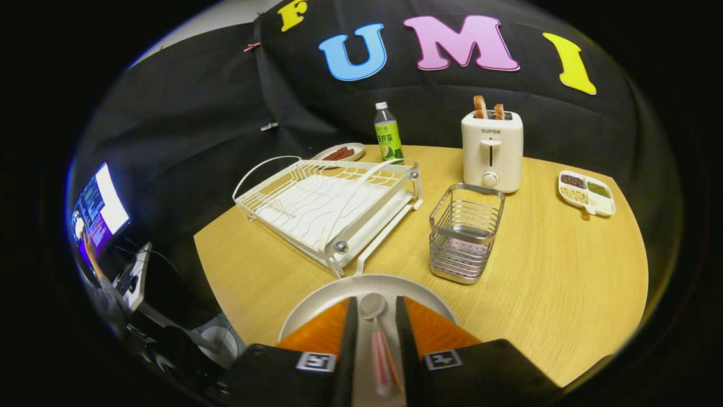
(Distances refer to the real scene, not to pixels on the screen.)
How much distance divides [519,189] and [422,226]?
0.245 m

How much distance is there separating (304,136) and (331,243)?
0.974 m

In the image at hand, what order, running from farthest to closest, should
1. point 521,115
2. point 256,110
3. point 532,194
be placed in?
point 256,110
point 521,115
point 532,194

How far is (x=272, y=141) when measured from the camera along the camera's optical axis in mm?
1077

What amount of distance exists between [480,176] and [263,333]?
1.572ft

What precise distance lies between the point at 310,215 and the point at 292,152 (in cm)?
83.1

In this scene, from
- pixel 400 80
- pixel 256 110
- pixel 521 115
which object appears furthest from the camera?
pixel 256 110

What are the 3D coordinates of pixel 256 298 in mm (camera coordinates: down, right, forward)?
(174, -178, 280)

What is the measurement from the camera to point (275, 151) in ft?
3.638

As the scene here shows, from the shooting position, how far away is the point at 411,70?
56.1cm

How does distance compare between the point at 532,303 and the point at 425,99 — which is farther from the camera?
the point at 425,99

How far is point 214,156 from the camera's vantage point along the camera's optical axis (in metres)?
0.853

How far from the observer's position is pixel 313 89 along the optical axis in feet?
2.702

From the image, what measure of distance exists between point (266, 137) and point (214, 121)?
0.340 metres

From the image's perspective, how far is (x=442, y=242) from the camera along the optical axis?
224 millimetres

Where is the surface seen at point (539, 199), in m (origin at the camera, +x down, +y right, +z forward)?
(-0.017, 0.348, 0.303)

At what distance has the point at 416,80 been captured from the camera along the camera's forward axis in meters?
0.579

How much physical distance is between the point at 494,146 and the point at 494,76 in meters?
0.399

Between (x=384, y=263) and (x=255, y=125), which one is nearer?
(x=384, y=263)

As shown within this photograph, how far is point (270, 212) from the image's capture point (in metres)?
0.506

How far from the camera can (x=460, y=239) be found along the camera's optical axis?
0.187m

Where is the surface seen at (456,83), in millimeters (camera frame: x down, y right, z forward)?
(-450, 290, 514)

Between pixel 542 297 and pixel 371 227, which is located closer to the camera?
pixel 542 297
